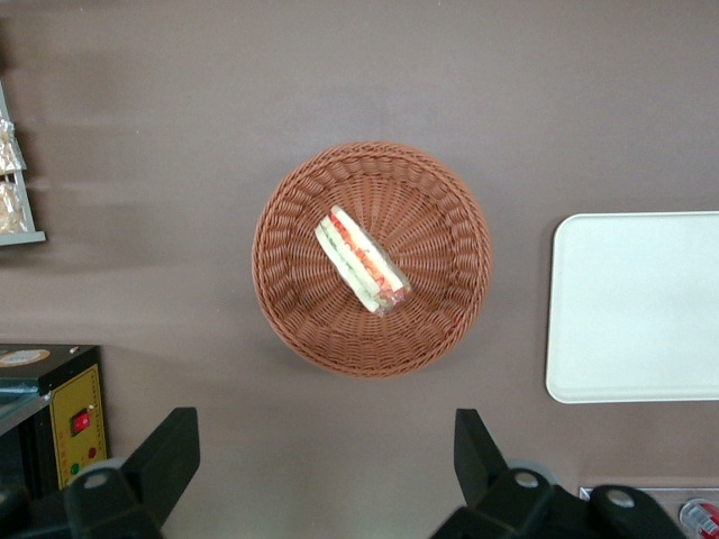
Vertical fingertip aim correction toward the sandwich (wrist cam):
up
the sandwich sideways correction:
1.1 cm right
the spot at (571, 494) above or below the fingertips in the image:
below
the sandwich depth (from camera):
49.0 cm
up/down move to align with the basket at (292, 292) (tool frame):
4.0 cm down
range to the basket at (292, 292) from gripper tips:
42.8 cm
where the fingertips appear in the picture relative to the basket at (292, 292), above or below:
below
